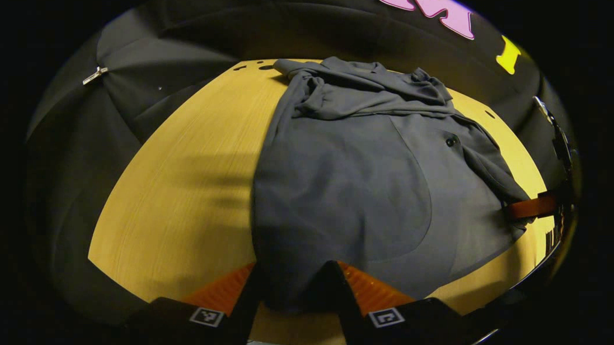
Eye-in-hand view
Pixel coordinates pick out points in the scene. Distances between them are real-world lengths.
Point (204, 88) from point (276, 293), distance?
About 50.2 cm
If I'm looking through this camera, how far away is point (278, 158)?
About 19.4 cm
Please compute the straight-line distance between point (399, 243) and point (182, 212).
About 20.8 cm
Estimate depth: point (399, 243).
About 13.7 cm
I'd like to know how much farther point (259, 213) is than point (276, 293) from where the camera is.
About 4.6 cm
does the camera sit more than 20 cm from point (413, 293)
No
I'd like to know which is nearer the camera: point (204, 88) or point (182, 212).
Point (182, 212)
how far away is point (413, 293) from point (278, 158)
About 19.6 cm
